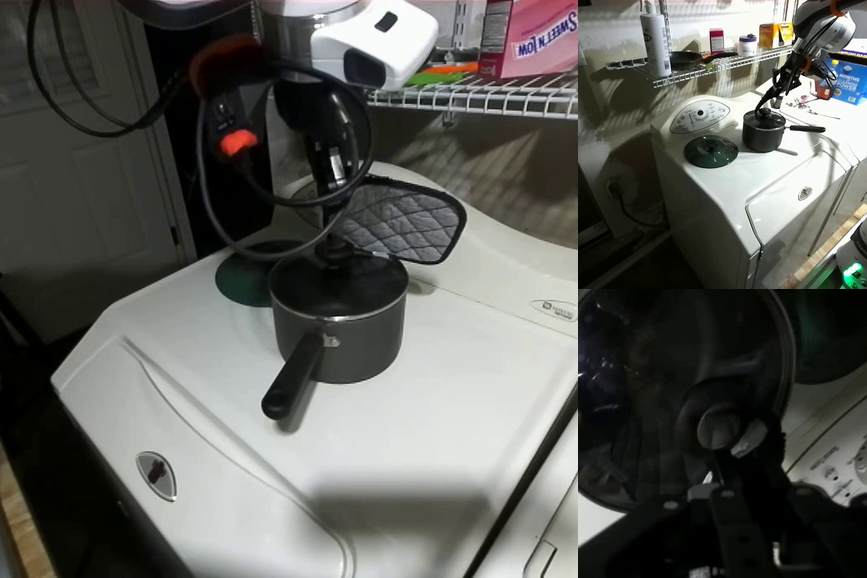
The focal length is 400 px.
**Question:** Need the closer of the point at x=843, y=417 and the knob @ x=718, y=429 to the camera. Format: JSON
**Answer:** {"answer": "knob @ x=718, y=429"}

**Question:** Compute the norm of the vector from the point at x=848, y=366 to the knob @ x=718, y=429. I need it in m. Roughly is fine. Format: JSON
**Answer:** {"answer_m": 0.38}

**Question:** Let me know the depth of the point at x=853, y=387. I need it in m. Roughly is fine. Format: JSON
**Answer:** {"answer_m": 0.54}

